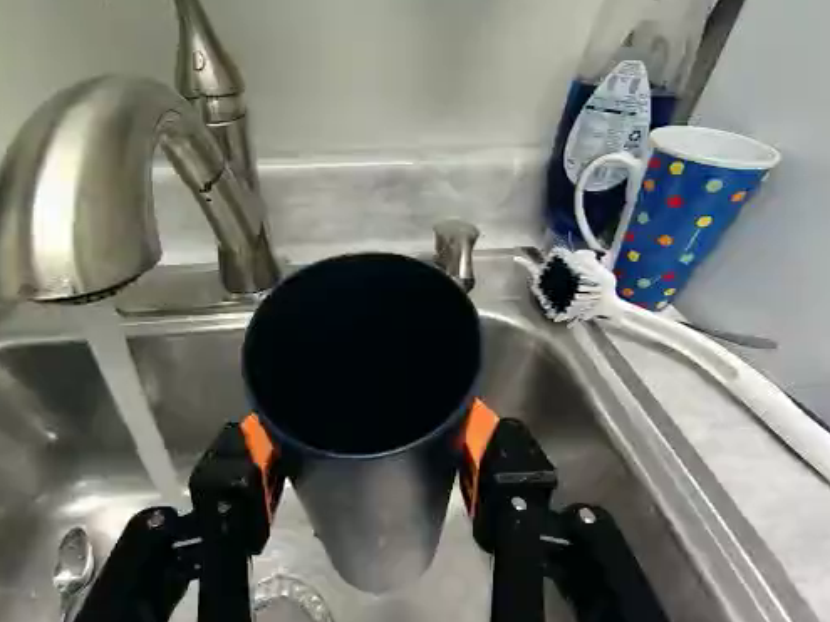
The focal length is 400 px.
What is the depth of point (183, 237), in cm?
42.9
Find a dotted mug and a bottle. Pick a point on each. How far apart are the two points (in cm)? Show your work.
Dotted mug: at (700, 173), depth ≈ 28.6 cm
Bottle: at (651, 17), depth ≈ 30.9 cm
Gap in the image plane ≈ 13.4 cm
Depth gap = 30.9 - 28.6 = 2.3 cm
Total distance = √(gap in the image plane² + depth gap²) = √(13.4² + 2.3²) = 13.6 cm
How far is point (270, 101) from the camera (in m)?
0.382
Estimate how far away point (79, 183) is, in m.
0.124
